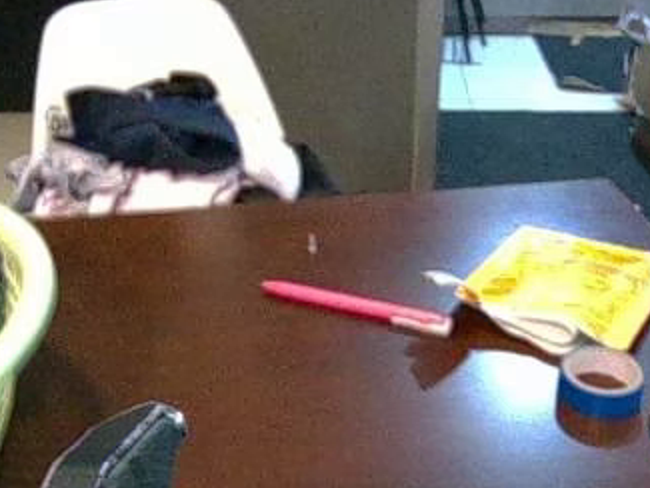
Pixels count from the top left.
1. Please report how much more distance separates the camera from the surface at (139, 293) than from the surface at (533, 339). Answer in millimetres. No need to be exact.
72
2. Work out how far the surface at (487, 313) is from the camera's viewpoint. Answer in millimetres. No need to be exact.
486
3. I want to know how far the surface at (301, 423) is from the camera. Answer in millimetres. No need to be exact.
413
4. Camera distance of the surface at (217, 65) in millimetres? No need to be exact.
1168
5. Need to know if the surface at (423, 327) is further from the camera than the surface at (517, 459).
yes
